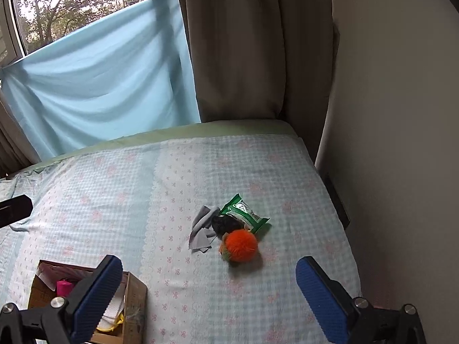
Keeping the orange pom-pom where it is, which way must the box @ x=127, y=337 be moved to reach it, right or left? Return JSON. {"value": "right"}
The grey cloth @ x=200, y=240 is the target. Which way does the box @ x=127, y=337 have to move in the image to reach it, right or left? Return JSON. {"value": "right"}
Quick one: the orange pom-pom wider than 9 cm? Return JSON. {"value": false}
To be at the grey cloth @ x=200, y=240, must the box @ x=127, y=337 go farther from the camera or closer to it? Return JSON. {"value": "farther"}
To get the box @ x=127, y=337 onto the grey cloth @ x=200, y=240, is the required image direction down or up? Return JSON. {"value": "up"}
